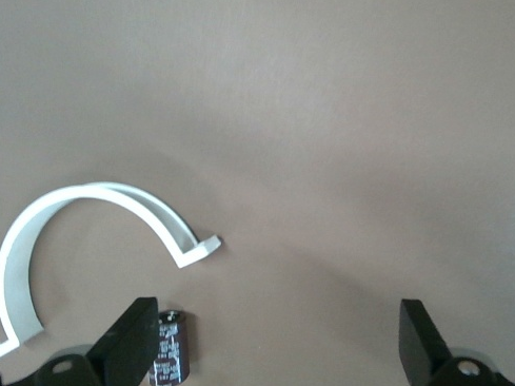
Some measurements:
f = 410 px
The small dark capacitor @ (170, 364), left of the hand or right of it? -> left
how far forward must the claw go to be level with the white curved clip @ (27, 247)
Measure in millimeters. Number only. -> 156
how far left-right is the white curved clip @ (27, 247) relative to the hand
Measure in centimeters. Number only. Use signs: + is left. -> +21.0
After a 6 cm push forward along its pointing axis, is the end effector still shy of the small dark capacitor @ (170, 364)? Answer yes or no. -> Yes.
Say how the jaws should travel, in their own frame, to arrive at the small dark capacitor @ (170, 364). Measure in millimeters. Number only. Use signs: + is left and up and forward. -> [+87, -91, +120]
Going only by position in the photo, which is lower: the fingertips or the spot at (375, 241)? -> The fingertips.
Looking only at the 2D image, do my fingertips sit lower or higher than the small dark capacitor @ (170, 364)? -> Higher.
